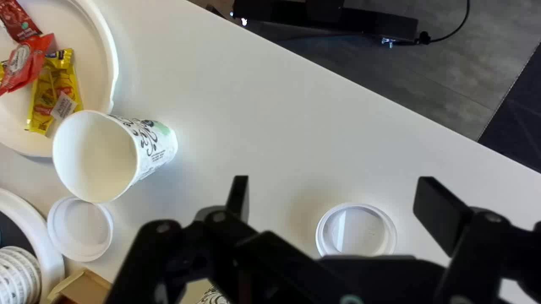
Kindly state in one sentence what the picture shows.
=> The picture shows a robotic gripper above a white table with a tipped paper cup, round white lids, and a plate of wrapped packets.
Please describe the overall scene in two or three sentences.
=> A white table holds a paper cup lying on its side, round white lids, and a plate of red and yellow packets at the upper left. Black gripper parts extend into view from the bottom and right edges. Beyond the table, a dark grey floor is visible with a black object and a cable.
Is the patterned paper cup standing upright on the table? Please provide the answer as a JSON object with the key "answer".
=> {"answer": "no"}
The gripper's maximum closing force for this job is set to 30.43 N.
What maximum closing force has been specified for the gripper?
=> 30.43 N
Does the camera see the surface at <484, 129> at a greater distance than the surface at <371, 222>? Write 1 for yes and 0 for no.
=> 1
